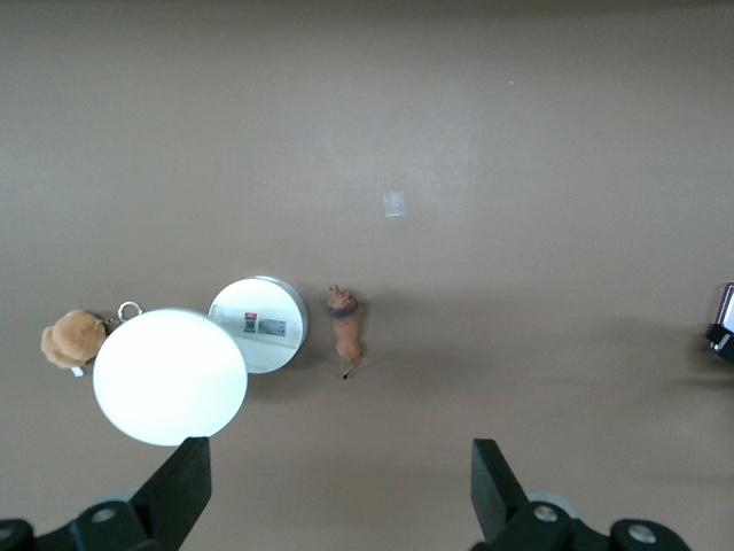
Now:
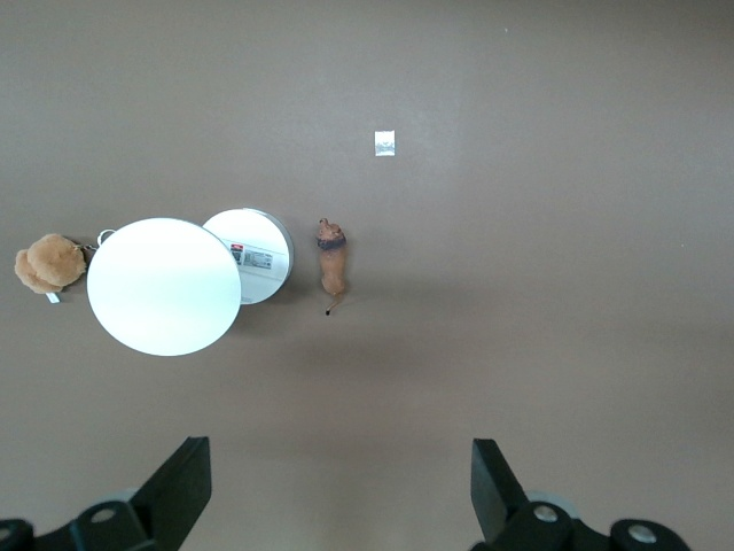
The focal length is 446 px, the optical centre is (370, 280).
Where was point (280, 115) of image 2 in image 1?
[288, 182]
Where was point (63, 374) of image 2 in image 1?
[88, 445]
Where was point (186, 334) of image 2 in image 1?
[192, 424]
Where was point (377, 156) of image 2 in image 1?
[387, 217]
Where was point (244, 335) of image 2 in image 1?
[261, 401]
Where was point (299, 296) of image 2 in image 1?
[316, 360]
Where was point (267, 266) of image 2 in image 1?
[281, 333]
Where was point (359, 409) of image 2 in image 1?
[382, 474]
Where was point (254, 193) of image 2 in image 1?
[266, 260]
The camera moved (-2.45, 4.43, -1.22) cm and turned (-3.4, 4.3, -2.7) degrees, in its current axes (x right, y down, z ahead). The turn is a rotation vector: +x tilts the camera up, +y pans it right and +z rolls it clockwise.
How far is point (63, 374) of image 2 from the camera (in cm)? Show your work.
Match in image 1: (88, 445)
Lens distortion: small
Corrected for the turn = (88, 445) rotated by (3.4, -4.3, 2.7) degrees = (38, 409)
Shift in y = 409 - 374 = 35 px
Pixels from centre = 409 - 280 = 129 px
Depth = (focal length * move down - pixels from centre * move ahead) / shift = (446 * 4.43 - 129 * (-1.22)) / 35 = (1975.78 - (-157.38)) / 35 = 2133.16 / 35 = 60.9 cm
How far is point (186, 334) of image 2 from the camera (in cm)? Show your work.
Match in image 1: (192, 424)
Lens distortion: small
Corrected for the turn = (192, 424) rotated by (3.4, -4.3, 2.7) degrees = (149, 390)
Shift in y = 390 - 334 = 56 px
Pixels from centre = 390 - 280 = 110 px
Depth = (focal length * move down - pixels from centre * move ahead) / shift = (446 * 4.43 - 110 * (-1.22)) / 56 = (1975.78 - (-134.2)) / 56 = 2109.98 / 56 = 37.7 cm
